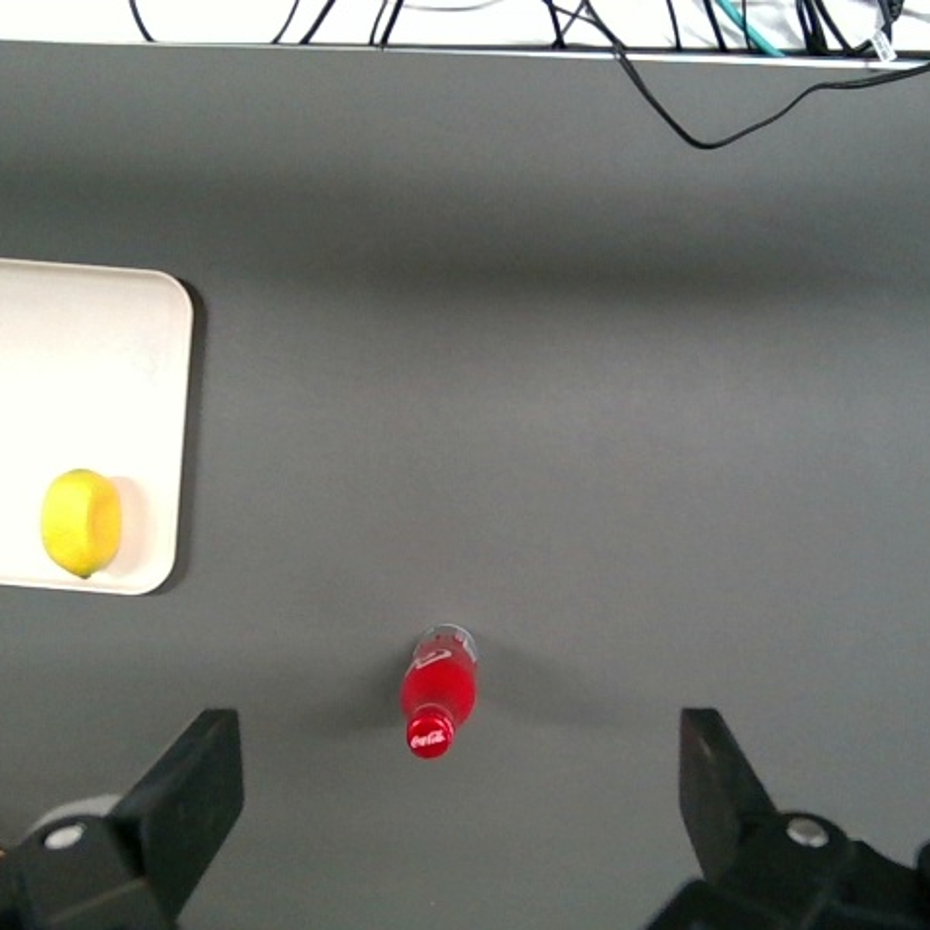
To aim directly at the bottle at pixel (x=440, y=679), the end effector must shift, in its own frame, down.
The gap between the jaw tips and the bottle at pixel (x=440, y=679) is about 35.7 centimeters.
